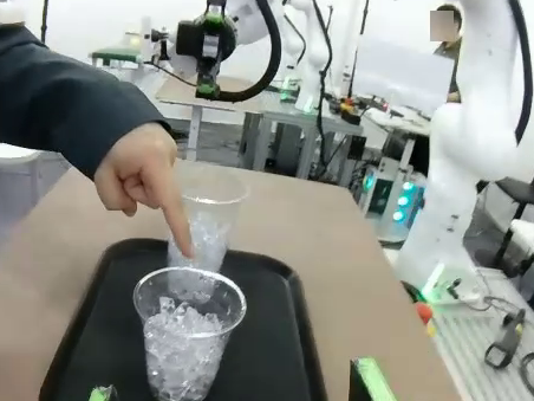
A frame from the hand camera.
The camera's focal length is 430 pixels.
Prompt: Should the operator aim the camera further right or left to push the cup at pixel [174, 334] out of the frame sooner? Return JSON.
Response: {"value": "right"}

Prompt: Is it true that the cup at pixel [174, 334] is anywhere but the left half of the image? Return JSON.
Response: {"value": "no"}

